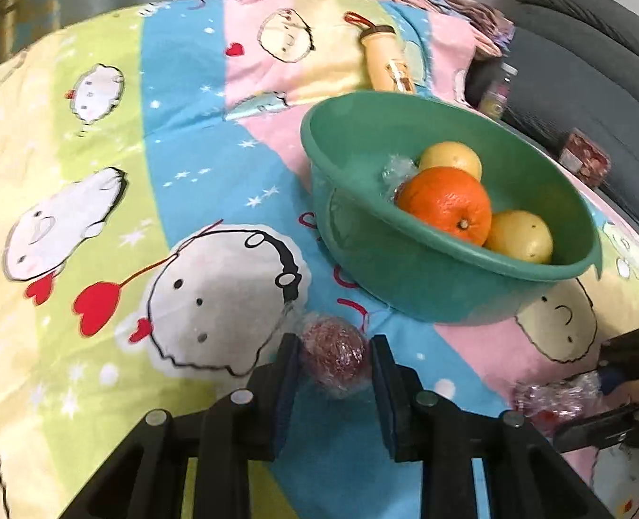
how much further is the spot at pixel (180, 68) than the spot at pixel (135, 448) from the cam
No need to be exact.
Answer:
About 232 mm further away.
The spot at pixel (460, 267) is how far from the camera? No need to be exact.
Answer:
Looks like 100 mm.
Which sits in front relative to the camera, the spot at pixel (447, 427) or the spot at pixel (557, 296)?
Answer:
The spot at pixel (447, 427) is closer to the camera.
depth from camera for the spot at pixel (272, 263)
No need to be exact.
Answer:
Close to 177 mm.
What's the camera depth reading for the spot at pixel (221, 86)? No need to be exact.
Answer:
Somewhere near 328 mm.
